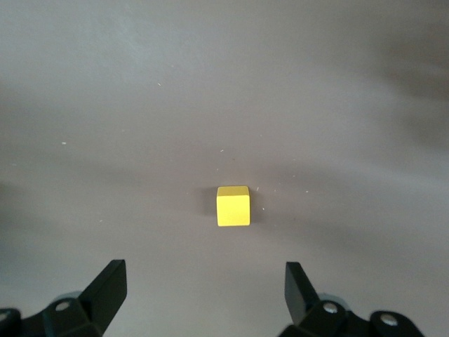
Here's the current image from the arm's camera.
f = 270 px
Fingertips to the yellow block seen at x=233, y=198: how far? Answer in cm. 24.3cm
